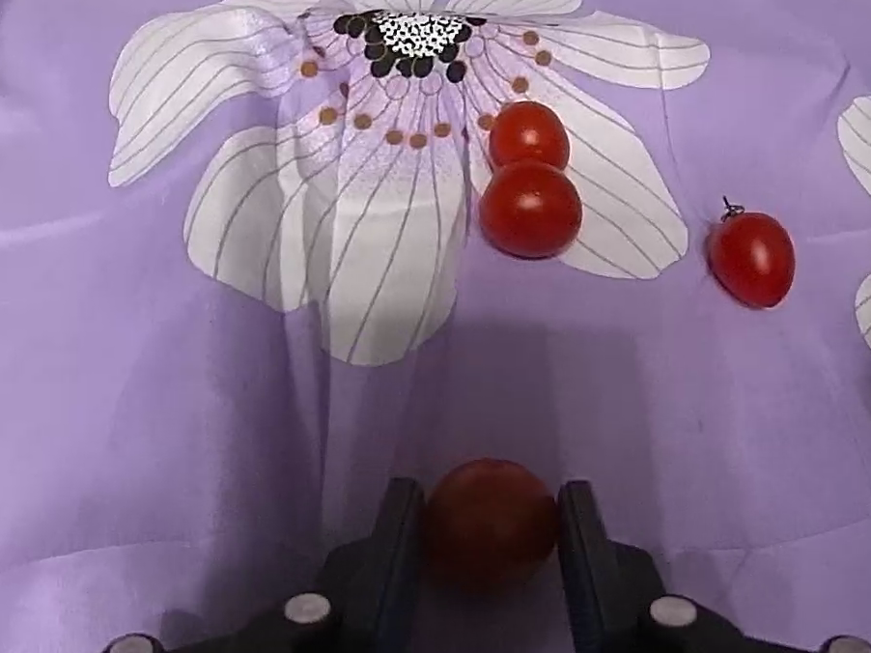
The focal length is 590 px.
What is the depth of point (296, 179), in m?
0.158
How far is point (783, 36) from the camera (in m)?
0.274
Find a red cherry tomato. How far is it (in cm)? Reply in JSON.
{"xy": [488, 522], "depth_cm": 10.7}
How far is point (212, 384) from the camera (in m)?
0.104
